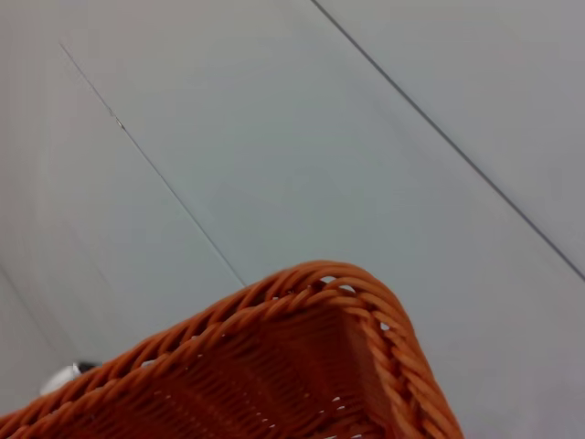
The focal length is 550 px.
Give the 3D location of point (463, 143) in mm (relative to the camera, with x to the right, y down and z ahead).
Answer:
(140, -66, 470)

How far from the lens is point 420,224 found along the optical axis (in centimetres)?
49.7

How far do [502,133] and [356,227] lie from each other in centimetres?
15.4

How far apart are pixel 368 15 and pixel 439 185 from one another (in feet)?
0.55

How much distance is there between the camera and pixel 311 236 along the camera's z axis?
55.6 cm

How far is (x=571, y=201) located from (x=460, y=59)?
14.5cm

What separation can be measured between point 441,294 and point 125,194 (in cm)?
40.7

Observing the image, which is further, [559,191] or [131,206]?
[131,206]

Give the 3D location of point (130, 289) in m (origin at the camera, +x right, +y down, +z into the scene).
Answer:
(-0.216, 0.088, 0.714)

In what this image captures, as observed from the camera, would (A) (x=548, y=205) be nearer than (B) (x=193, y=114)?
Yes

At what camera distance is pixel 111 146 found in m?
0.69

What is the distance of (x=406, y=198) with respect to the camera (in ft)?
1.64

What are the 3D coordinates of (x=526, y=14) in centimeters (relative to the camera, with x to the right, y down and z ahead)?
(17.7, -16.1, 43.5)

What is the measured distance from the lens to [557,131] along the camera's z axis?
1.420 ft

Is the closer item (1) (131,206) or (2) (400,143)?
(2) (400,143)

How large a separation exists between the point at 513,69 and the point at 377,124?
0.396 feet

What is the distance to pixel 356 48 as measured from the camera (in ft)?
1.68

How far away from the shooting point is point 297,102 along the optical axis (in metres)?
0.55

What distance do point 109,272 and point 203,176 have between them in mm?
214

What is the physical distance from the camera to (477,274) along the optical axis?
1.567 ft

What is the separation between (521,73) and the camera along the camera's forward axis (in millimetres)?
441
